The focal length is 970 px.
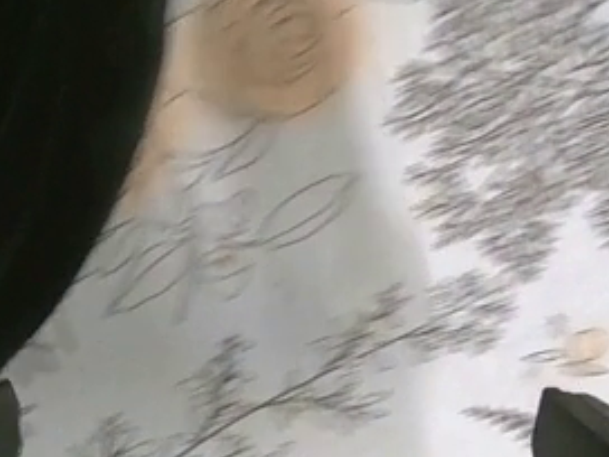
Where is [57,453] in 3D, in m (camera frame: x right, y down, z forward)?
(-0.045, 0.041, 0.173)

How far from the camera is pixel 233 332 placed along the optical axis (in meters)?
0.177

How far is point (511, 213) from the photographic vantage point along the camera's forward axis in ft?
0.615

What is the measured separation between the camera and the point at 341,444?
18.9cm

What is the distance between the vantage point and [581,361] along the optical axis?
0.200m

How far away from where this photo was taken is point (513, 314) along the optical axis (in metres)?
0.193

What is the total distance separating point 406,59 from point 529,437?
84mm

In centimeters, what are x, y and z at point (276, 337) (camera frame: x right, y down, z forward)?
(-0.5, 2.1, 18.0)

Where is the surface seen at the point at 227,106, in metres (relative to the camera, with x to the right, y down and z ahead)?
(-0.013, -0.021, 0.168)

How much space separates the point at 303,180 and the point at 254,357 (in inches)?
1.35

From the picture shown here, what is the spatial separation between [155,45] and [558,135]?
78 millimetres

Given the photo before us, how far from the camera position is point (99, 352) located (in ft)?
0.562

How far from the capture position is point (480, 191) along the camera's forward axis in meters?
0.185

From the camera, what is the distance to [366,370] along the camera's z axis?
18.7cm

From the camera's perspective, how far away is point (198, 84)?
16.5cm
